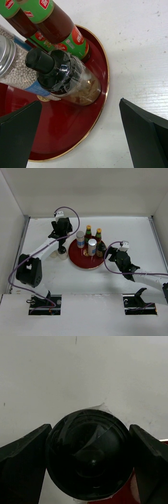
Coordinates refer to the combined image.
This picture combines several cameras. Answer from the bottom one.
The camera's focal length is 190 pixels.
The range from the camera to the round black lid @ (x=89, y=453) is 4.8 inches.
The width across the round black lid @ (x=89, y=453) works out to 2.2 inches.
